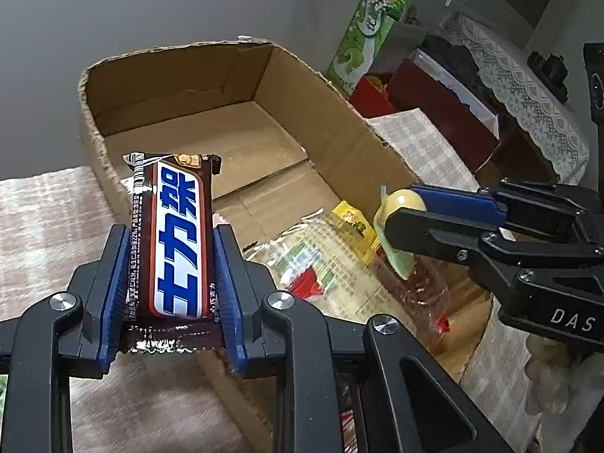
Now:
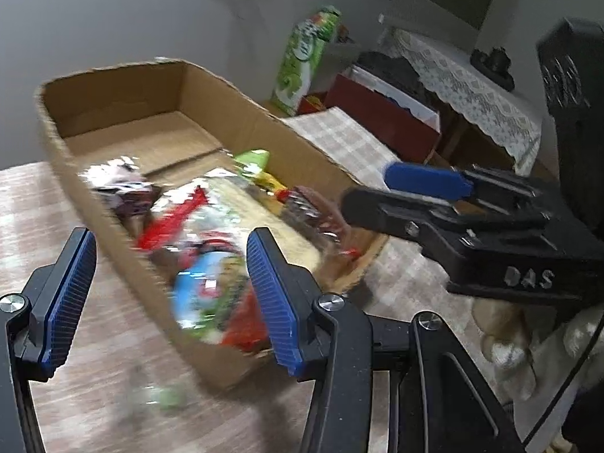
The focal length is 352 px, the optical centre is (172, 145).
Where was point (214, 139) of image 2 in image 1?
[298, 145]
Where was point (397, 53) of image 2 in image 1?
[458, 41]
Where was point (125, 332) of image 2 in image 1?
[187, 418]
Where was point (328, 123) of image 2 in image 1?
[410, 128]
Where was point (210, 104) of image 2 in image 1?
[300, 103]
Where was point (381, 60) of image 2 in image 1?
[444, 46]
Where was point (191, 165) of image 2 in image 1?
[273, 184]
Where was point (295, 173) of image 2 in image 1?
hidden
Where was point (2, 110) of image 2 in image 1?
[35, 67]
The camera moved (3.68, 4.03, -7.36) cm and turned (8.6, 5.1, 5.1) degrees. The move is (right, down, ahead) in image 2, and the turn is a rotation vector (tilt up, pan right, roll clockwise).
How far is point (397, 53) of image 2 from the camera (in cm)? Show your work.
In image 1: (458, 41)
Lens distortion: too large to triangulate
Depth by eye: about 104.7 cm
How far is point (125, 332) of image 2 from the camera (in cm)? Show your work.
In image 1: (187, 418)
Lens distortion: too large to triangulate
Depth by eye: about 18.5 cm
